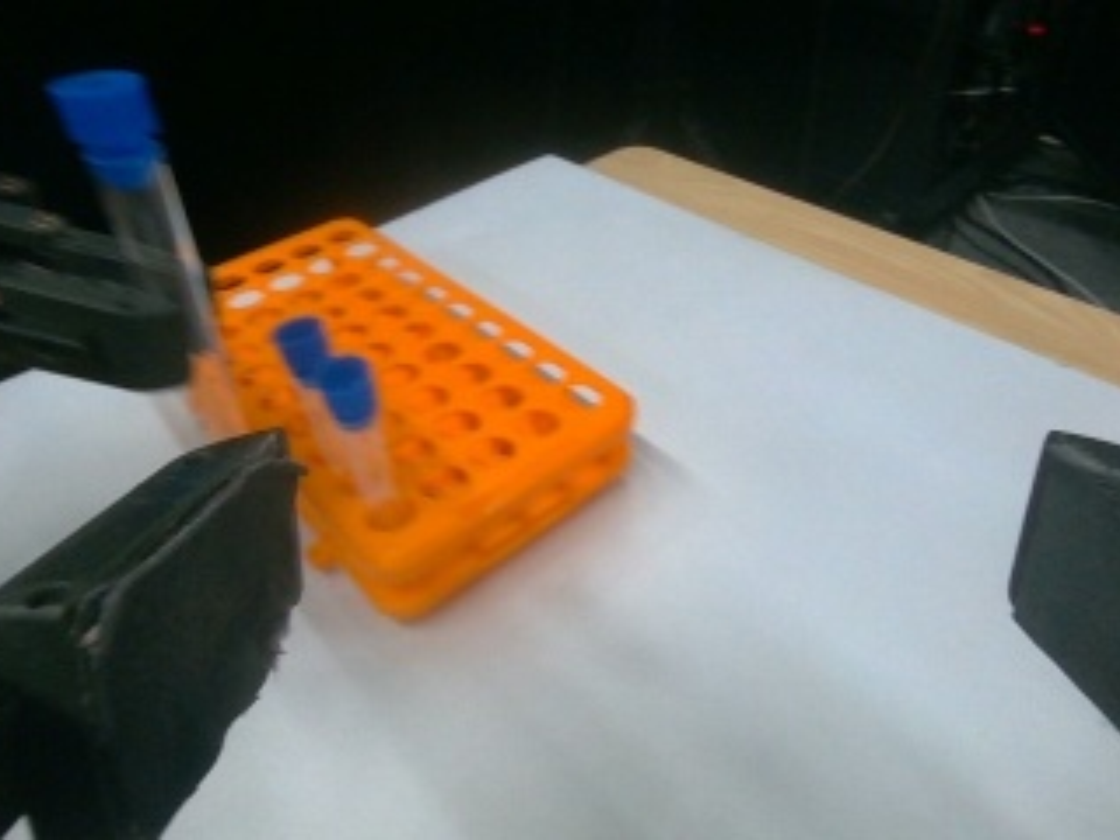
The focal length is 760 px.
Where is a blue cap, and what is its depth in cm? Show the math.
Pixel: (99, 96)
Opposite edges: (79, 142), (152, 109)
Apparent size = √((152 - 79)² + (142 - 109)²) = 80 px
True size ≈ 1.5 cm
Depth = focal length × true size / apparent size = 760 × 1.5 / 80 = 14.2 cm
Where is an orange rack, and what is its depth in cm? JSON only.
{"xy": [509, 421], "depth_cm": 30.1}
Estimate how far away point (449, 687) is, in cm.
26.9
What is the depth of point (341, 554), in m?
0.29
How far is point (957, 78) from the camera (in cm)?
145.8
